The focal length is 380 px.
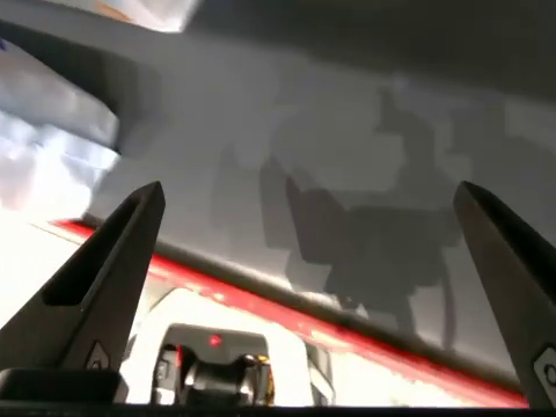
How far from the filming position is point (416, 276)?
202 mm

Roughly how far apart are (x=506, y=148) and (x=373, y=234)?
0.273ft

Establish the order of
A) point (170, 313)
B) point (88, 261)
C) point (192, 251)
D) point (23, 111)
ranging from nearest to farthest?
point (88, 261) → point (23, 111) → point (192, 251) → point (170, 313)

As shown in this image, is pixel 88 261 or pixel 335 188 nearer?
pixel 88 261

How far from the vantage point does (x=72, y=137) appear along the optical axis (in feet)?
0.698

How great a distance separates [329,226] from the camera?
214 millimetres

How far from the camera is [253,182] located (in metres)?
0.226

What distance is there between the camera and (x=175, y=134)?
238 mm

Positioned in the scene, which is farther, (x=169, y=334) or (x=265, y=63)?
(x=169, y=334)

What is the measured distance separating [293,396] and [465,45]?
865 millimetres

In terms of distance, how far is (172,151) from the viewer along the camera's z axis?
238 mm

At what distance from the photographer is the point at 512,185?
0.647ft

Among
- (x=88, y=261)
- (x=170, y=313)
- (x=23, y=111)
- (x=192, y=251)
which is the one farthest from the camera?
(x=170, y=313)

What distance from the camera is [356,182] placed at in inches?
8.42

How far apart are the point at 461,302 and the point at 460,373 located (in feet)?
0.117

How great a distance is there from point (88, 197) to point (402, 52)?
21.1 cm

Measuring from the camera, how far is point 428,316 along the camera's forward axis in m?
0.199

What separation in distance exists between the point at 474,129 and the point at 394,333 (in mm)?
118

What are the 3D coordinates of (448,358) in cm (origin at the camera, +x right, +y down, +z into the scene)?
(8.8, 7.7, 19.5)

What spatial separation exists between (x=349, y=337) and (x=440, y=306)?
0.051 meters

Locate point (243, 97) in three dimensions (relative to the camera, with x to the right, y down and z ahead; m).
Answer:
(-0.021, -0.068, 0.232)

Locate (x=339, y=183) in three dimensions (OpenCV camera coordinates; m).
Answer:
(0.035, -0.014, 0.216)
